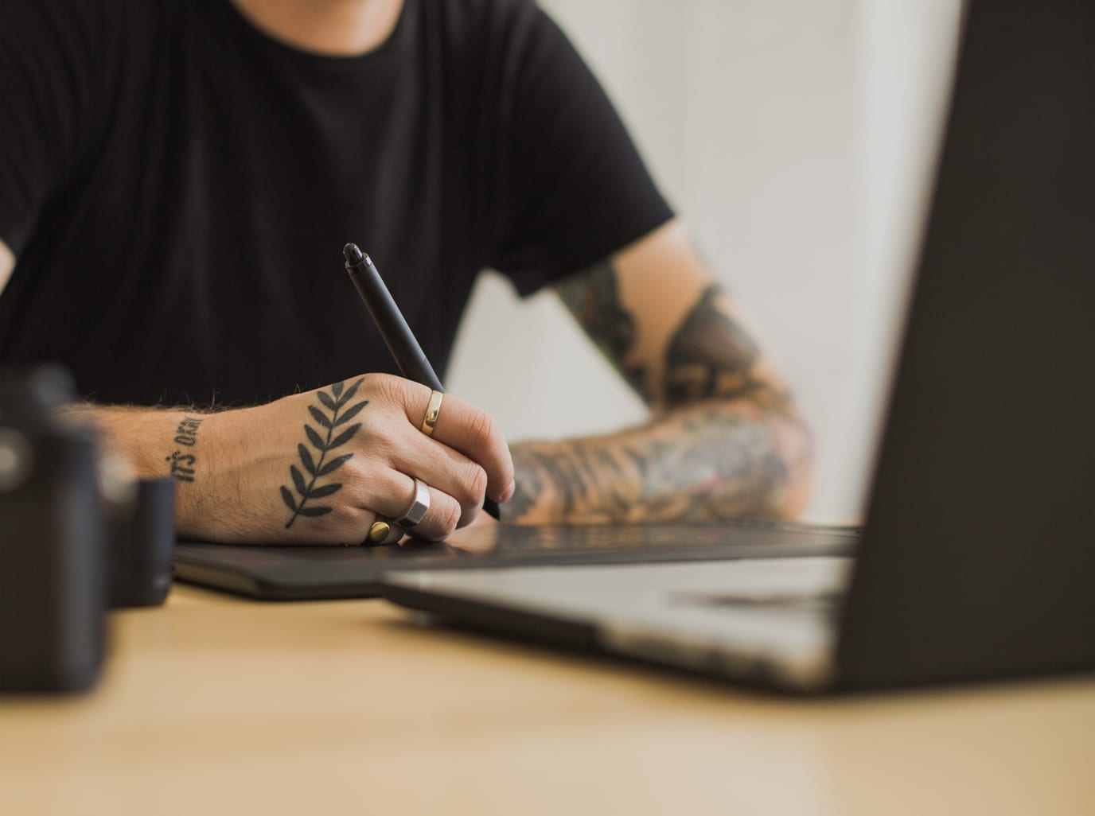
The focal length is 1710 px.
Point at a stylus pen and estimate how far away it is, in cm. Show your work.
Location: (393, 327)
Endpoints: (347, 244), (496, 518)
Size in pixels = sqrt((496 - 347)^2 + (518 - 244)^2) = 312 px
Real size: about 14.5 cm
Distance from the camera = focal length * real size / size in pixels = 1710 * 14.5 / 312 = 79.5 cm
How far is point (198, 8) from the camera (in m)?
1.160
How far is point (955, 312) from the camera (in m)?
0.440
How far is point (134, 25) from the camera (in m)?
1.125
